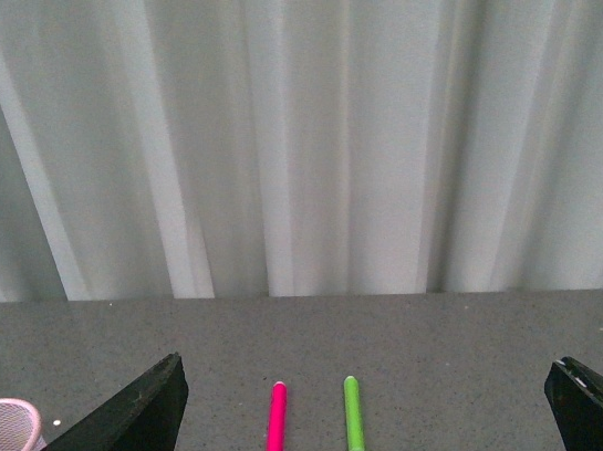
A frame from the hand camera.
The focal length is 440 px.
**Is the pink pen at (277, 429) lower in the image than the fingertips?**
Yes.

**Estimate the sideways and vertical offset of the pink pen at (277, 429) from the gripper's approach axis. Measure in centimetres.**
Shift 5.3 centimetres left and 28.1 centimetres down.

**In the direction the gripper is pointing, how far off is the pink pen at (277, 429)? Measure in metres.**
0.219 metres more.

